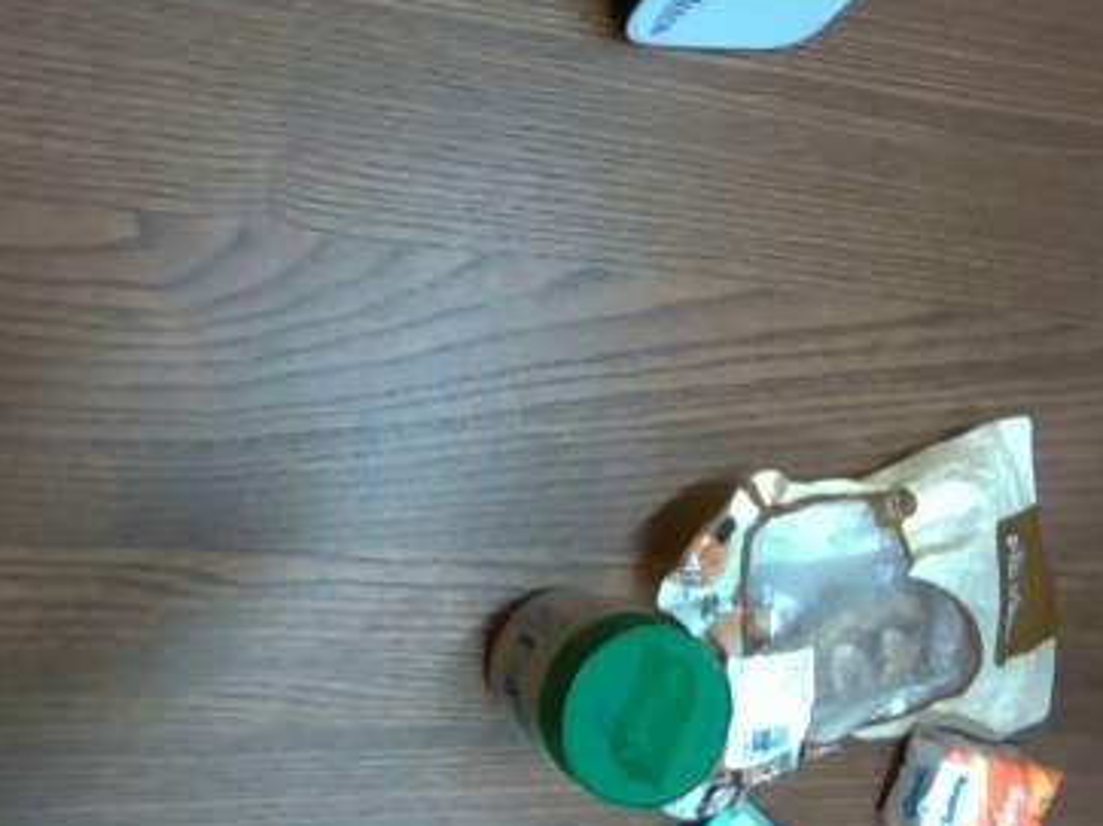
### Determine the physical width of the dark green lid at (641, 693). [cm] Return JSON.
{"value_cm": 6.6}

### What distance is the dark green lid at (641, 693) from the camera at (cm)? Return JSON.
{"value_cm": 33.9}

